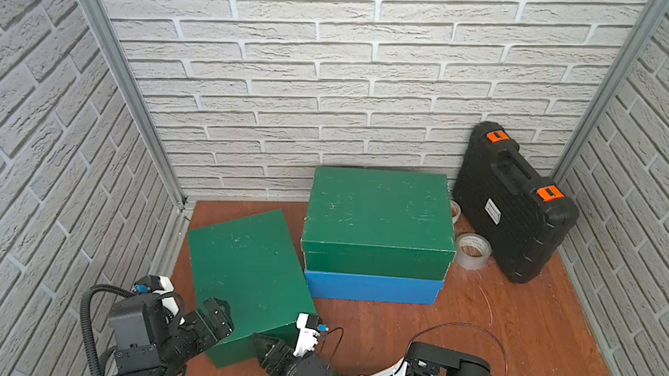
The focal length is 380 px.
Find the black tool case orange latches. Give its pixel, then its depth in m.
(492, 164), 0.993 m
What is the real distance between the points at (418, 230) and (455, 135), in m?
0.399
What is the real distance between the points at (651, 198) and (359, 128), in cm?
71.0
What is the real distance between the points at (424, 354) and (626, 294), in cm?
65.5
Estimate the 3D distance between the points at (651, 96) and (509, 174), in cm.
32.5
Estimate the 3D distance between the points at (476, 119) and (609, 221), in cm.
43.0
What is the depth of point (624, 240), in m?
0.914
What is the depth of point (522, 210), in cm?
91.0
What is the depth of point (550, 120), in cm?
105.5
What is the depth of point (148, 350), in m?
0.472
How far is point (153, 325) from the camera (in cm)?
49.0
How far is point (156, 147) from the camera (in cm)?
108.4
